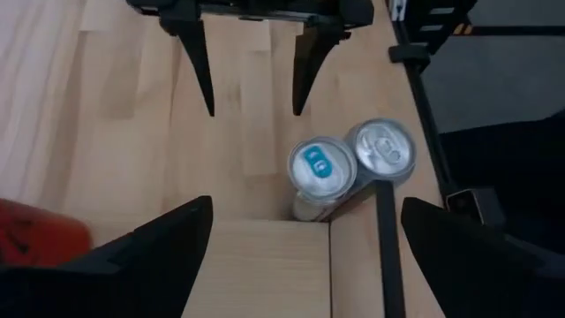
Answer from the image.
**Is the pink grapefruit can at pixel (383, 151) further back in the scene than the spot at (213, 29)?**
no

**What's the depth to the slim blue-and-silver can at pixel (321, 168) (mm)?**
The depth is 213 mm.

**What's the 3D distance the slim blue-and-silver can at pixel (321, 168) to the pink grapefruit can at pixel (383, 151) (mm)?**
Best guess: 61 mm.

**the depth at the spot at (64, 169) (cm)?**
33.6 cm from the camera.

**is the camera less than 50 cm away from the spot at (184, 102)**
yes

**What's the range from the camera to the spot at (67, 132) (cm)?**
Somewhere near 35.3 cm.

